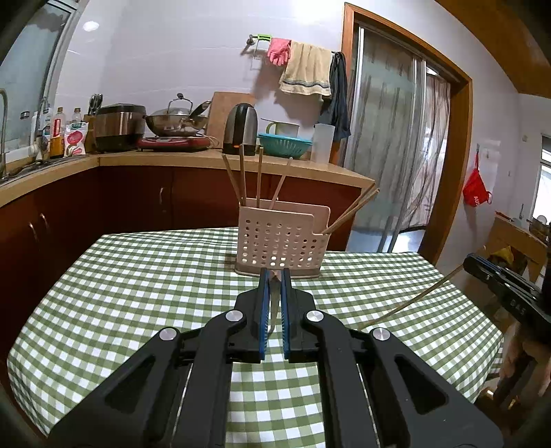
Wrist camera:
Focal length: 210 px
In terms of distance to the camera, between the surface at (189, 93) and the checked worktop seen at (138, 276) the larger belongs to the surface at (189, 93).
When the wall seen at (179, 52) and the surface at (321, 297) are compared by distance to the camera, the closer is the surface at (321, 297).
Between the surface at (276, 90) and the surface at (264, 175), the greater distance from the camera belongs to the surface at (276, 90).
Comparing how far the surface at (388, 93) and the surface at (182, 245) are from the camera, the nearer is the surface at (182, 245).
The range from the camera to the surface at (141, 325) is 24.8 cm.
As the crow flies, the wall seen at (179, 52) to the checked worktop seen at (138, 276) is 136.3 cm.
